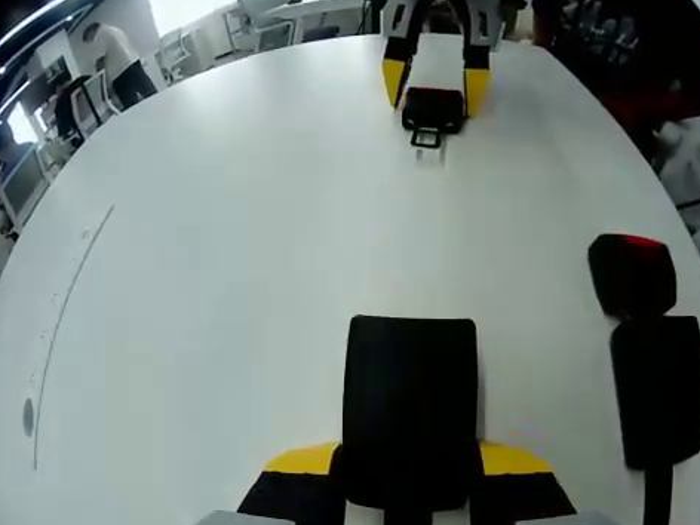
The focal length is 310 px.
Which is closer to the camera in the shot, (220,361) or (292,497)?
(292,497)

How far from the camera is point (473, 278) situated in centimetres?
15.5

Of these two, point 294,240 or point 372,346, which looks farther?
point 294,240

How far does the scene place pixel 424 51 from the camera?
0.377 meters

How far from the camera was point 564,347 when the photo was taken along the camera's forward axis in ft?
0.407

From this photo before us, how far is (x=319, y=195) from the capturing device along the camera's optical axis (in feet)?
0.690

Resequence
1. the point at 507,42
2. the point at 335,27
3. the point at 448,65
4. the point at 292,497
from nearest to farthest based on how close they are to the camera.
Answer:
the point at 292,497, the point at 448,65, the point at 507,42, the point at 335,27

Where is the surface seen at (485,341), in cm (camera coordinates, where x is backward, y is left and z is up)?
(-13.5, -6.4, -3.7)

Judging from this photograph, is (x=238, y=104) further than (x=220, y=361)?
Yes

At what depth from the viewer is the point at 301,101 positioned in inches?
12.15

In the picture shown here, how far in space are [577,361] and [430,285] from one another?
0.284 feet

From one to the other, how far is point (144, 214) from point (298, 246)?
0.593 feet

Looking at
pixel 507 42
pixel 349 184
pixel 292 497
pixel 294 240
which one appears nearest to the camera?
pixel 292 497

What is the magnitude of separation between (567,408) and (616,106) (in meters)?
0.732

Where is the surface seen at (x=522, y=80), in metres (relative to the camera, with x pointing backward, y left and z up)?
(-0.294, -0.196, 0.230)

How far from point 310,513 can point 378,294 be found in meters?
0.114

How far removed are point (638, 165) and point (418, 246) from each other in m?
0.242

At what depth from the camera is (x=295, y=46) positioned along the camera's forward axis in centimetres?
49.3

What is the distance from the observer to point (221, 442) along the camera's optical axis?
129mm

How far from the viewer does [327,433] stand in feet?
0.409

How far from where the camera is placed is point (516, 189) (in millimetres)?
188

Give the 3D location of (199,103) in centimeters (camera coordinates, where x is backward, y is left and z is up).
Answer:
(-39.2, 23.5, 24.0)

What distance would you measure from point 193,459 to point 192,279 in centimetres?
11.1
